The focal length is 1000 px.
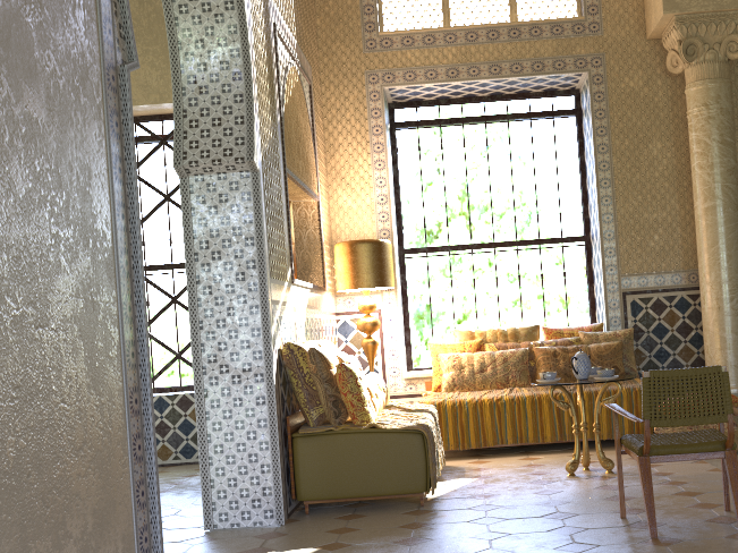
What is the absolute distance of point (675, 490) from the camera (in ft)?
29.0

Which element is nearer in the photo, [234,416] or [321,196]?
[234,416]

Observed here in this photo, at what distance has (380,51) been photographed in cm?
1393

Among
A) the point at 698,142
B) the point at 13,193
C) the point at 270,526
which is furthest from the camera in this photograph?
the point at 698,142

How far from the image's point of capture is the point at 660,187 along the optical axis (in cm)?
1348

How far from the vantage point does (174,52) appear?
8954mm

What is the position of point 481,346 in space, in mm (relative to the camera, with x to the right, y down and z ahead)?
(1488, 924, 13204)

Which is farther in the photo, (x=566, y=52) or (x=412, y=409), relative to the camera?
(x=566, y=52)

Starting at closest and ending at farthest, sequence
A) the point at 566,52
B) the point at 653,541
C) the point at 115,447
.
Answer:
the point at 115,447 → the point at 653,541 → the point at 566,52

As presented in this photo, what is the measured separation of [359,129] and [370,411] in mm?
5650

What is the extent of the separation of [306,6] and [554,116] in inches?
156

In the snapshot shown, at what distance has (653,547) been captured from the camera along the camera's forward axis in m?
6.70

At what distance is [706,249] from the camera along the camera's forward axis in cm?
1258

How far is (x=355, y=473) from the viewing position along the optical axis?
9045 millimetres

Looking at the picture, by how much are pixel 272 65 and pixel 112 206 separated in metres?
5.37

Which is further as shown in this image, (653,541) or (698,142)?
(698,142)

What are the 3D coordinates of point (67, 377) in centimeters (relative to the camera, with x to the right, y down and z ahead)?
(-128, 44, 437)

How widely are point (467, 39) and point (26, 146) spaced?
34.1 feet

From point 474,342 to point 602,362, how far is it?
1699 mm

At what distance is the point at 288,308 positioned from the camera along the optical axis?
9980 millimetres

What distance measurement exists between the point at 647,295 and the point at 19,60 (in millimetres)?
10645

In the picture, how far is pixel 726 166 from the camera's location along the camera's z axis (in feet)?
41.1

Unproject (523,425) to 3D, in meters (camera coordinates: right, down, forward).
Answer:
(1.89, 1.83, 12.16)
